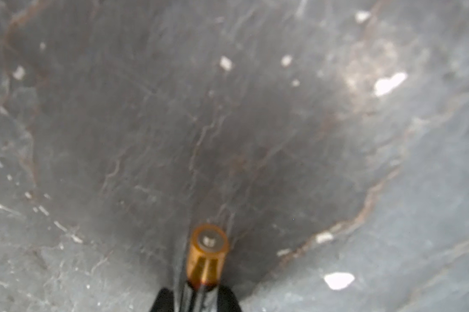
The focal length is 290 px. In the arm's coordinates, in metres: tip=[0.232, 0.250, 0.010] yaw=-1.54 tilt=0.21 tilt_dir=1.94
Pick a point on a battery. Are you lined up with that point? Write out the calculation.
Battery: at (205, 267)
Spot straight below the gripper: (194, 293)
Gap right in the picture ≈ 0.004 m
Gap up in the picture ≈ 0.018 m
Picture right, in the arm's axes = (cos(yaw), sin(yaw)) = (cos(-1.54), sin(-1.54)) = (0.031, -1.000)
Picture up, in the arm's axes = (-sin(yaw), cos(yaw)) = (1.000, 0.031)
Move = gap right × picture right + gap up × picture up = 0.004 × (0.031, -1.000) + 0.018 × (1.000, 0.031) = (0.018, -0.003) m
Goal = tip + move = (0.232, 0.250) + (0.018, -0.003) = (0.250, 0.247) m
Distance to move = √(0.018² + (-0.003)²) = 0.018 m
Lined up (within 0.02 m)? 0.018 < 0.02, so yes
